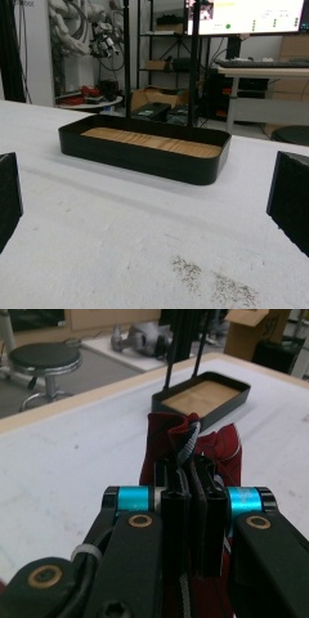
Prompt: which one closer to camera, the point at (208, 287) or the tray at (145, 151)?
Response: the point at (208, 287)

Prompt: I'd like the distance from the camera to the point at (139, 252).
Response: 0.6 feet

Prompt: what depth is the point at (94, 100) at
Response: 9.8 feet

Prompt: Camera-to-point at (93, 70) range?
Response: 10.6 feet

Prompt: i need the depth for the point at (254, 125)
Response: 8.9 feet

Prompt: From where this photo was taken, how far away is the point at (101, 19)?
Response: 10.2 feet

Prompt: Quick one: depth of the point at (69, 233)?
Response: 0.7 feet

